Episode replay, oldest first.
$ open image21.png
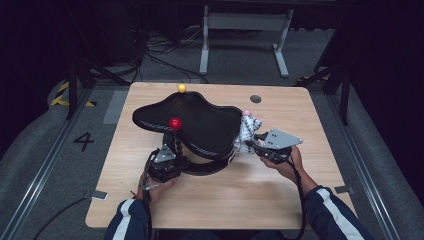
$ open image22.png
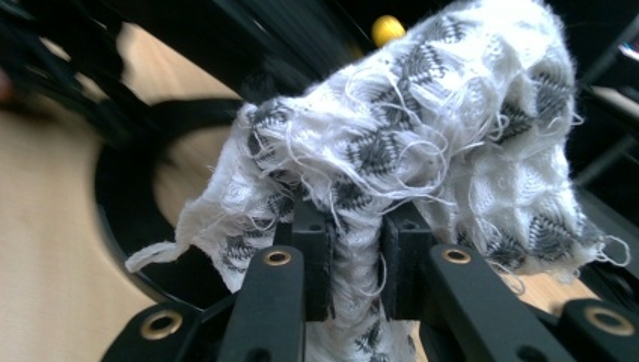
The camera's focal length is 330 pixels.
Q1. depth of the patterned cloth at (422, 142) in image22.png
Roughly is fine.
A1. 8cm

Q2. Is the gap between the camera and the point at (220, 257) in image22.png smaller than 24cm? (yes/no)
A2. yes

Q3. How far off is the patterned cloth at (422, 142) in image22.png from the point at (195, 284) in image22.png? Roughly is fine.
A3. 18cm

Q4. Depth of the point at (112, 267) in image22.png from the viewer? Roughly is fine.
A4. 20cm

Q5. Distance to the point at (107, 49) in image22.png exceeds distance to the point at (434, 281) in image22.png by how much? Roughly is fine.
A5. 17cm

